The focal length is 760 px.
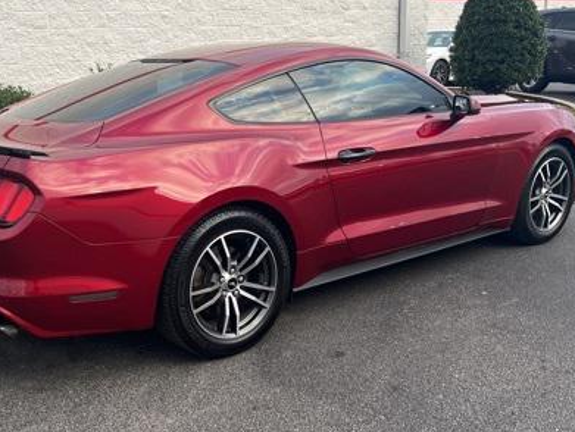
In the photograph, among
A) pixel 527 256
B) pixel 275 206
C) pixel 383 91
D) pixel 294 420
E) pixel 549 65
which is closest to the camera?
pixel 294 420

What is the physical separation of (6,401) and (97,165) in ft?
3.65

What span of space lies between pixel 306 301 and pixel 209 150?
1331 millimetres

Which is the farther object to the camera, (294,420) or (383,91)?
(383,91)

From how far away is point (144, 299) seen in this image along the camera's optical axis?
3.33 meters

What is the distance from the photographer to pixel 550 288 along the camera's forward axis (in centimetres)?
464

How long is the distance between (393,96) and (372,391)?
6.25 feet

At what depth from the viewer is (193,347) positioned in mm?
3524

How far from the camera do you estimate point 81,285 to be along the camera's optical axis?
3154 millimetres

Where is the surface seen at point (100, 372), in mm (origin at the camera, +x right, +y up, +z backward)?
(-881, -739, -3488)

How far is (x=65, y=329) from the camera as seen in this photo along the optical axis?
320 cm

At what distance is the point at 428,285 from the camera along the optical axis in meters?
4.71

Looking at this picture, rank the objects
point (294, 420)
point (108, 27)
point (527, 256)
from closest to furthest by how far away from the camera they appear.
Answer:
point (294, 420)
point (527, 256)
point (108, 27)

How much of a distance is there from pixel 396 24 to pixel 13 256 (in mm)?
12826

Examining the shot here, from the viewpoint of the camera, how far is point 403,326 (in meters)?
4.06

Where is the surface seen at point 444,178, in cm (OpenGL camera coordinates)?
(94, 22, -461)

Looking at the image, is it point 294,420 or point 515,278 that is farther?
point 515,278

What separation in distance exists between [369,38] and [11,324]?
12285 mm

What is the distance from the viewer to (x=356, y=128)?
13.7ft

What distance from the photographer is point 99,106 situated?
12.2ft

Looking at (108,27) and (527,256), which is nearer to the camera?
(527,256)

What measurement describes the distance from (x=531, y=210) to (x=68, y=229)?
3518mm

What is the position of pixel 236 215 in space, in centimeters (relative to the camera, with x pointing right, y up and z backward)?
(-24, 0, -356)
